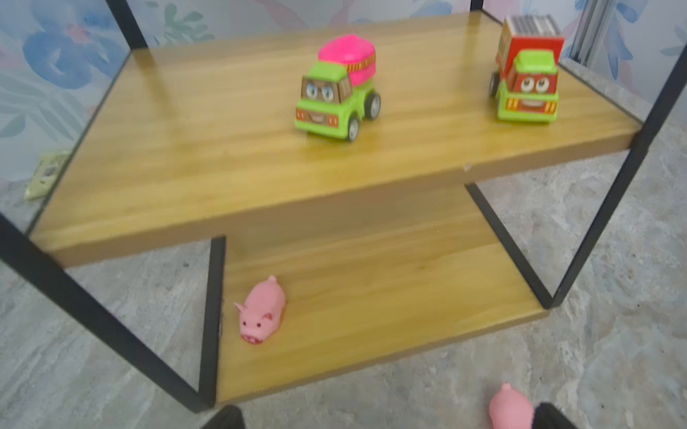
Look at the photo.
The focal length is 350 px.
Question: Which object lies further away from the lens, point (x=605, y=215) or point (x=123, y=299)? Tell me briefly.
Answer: Point (x=123, y=299), I'd say.

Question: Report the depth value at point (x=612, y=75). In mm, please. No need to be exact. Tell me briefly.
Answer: About 618mm from the camera.

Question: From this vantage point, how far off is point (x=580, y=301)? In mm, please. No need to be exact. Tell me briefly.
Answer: Maybe 289mm.

